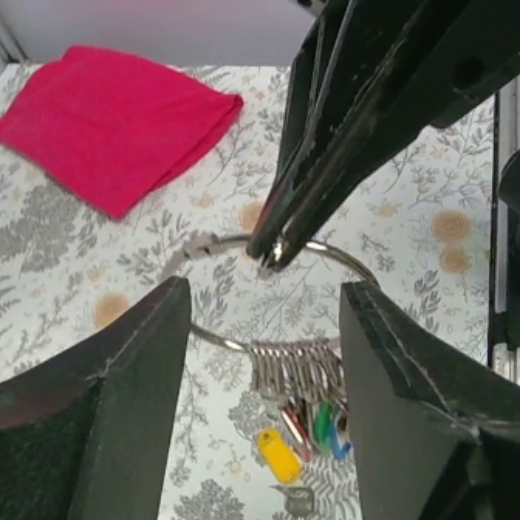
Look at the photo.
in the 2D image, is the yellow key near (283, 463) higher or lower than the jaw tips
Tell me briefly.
The yellow key near (283, 463) is lower in the 2D image.
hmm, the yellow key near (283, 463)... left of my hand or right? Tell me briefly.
Right, that's it.
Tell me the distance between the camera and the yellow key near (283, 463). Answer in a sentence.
I'd say 49.3 cm.
